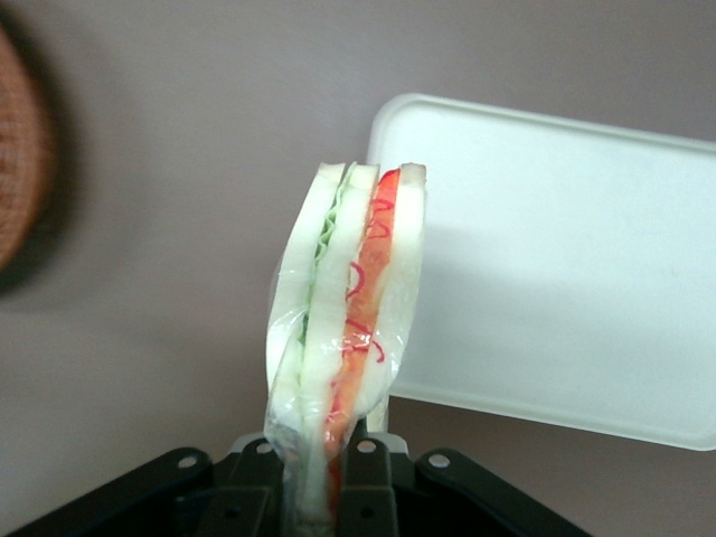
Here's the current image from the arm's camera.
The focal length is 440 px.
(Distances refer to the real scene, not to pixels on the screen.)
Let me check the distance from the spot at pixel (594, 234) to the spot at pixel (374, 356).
12 in.

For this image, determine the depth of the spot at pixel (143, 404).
18 in.

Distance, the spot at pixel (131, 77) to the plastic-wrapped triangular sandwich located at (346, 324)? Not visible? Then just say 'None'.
14 in.

